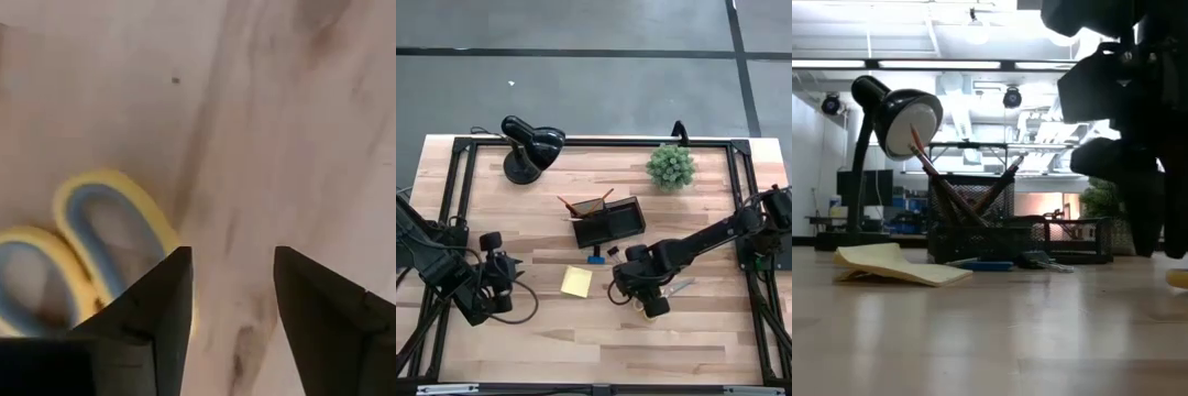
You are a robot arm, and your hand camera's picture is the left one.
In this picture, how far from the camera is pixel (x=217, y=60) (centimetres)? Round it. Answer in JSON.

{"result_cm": 12}

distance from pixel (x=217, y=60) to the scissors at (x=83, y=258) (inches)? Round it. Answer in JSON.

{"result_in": 3}

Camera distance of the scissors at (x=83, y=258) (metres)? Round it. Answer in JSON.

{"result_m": 0.12}

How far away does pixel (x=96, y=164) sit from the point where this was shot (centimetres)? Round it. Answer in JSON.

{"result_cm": 12}

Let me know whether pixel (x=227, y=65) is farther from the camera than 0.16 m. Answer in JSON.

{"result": false}

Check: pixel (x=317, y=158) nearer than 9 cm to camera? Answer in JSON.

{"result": false}

